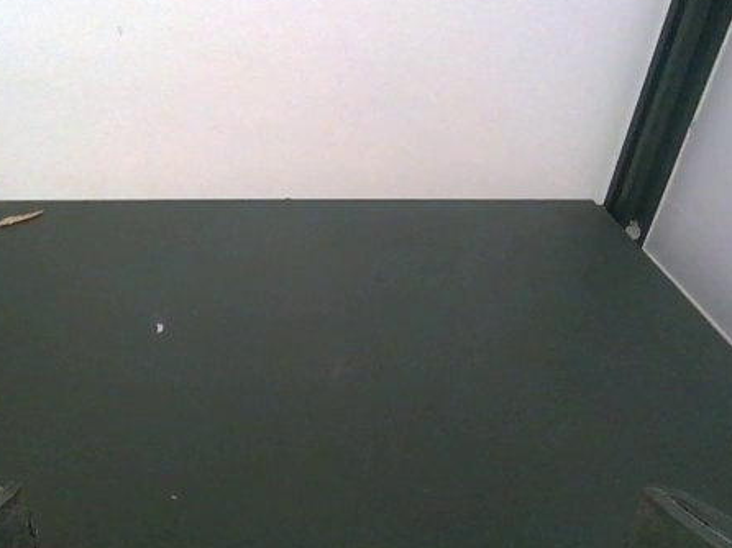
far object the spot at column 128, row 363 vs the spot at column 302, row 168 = spot at column 302, row 168
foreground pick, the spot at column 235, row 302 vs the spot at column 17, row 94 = spot at column 235, row 302
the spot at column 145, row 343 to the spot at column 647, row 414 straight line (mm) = 250
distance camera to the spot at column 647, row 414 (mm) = 314
